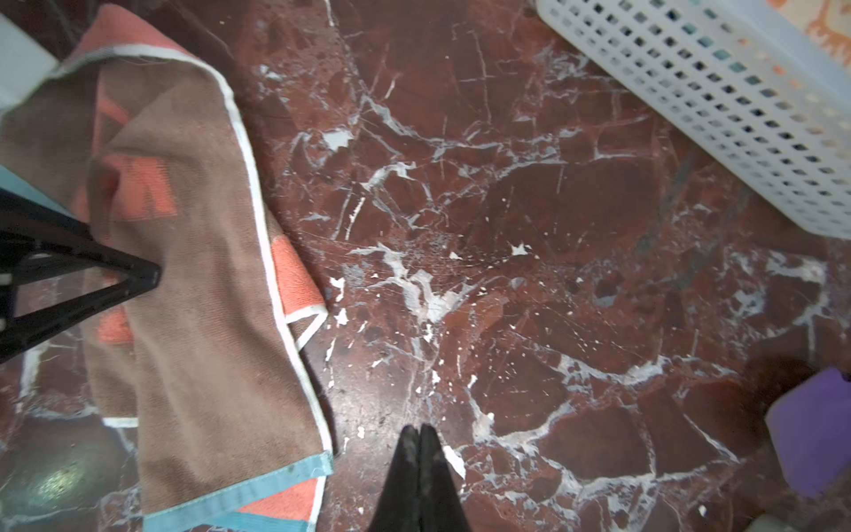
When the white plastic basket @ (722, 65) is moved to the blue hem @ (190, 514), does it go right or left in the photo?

left

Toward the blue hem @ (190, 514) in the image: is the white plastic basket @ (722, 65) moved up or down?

down

